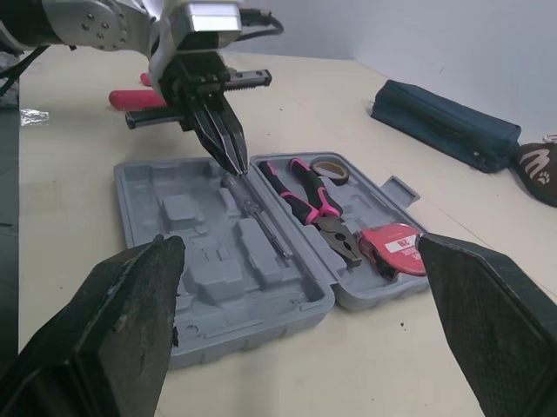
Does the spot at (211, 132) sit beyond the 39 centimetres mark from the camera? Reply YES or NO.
NO
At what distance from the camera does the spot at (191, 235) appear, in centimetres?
Around 26.2 centimetres
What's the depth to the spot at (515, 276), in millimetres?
Around 67 millimetres
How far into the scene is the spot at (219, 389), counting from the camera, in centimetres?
Around 18.9 centimetres
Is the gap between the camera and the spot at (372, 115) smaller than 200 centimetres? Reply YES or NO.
YES
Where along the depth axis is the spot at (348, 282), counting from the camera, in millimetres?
Around 259 millimetres
